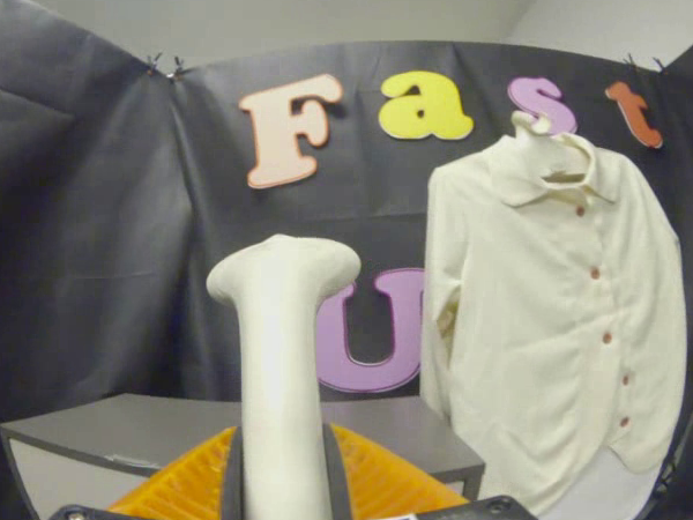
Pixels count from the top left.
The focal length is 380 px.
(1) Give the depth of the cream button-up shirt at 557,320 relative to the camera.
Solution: That's 43.6 centimeters.
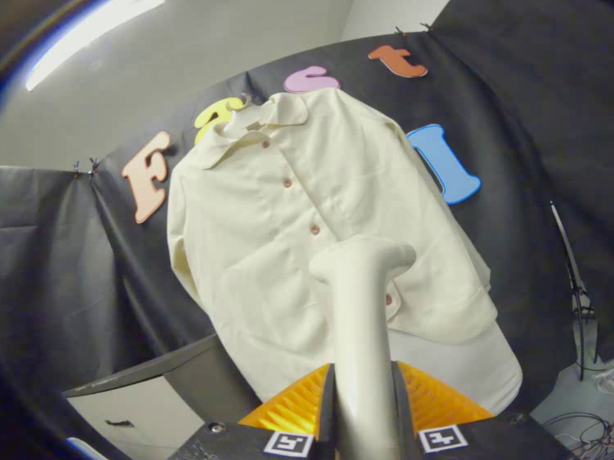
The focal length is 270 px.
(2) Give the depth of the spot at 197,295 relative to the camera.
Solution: That's 42.6 centimeters.
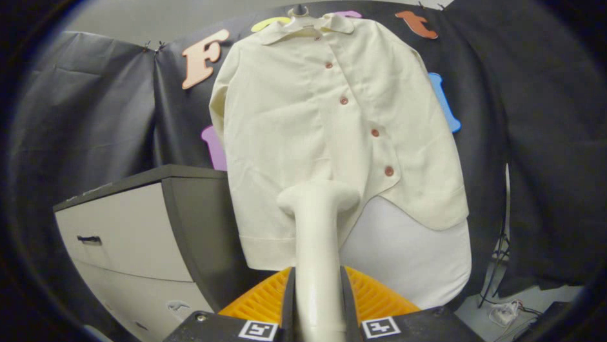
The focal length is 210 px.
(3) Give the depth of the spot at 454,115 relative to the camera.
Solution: That's 67.7 centimeters.
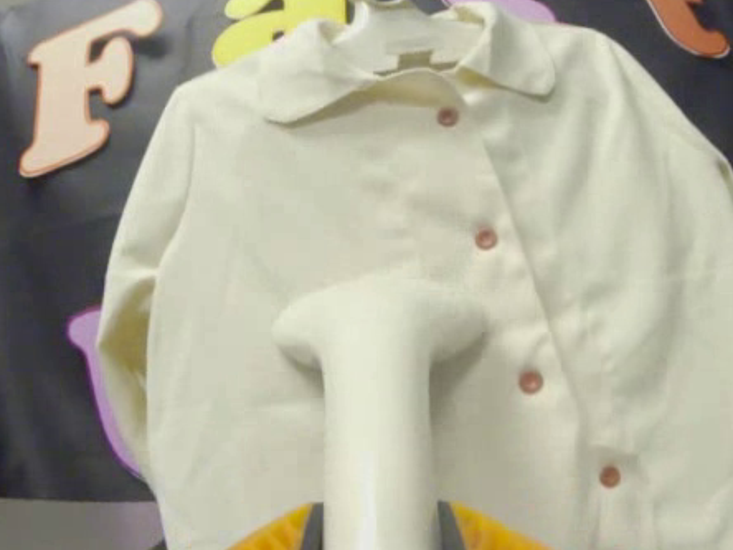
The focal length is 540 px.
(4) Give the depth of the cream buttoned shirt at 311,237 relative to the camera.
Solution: That's 33.1 centimeters.
